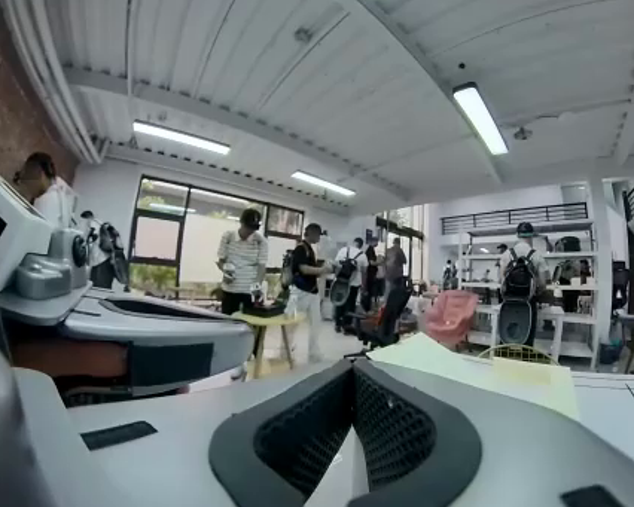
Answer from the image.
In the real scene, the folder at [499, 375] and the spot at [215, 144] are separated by 10.5 ft, point to point.
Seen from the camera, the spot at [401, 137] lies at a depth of 8.3 ft.
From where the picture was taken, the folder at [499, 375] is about 1.6 ft away.
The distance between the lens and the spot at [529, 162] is 7.5 ft.
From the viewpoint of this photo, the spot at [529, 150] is 6.7 ft away.
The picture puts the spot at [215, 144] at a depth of 8.3 ft.
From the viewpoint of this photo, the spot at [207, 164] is 12.8 ft away.
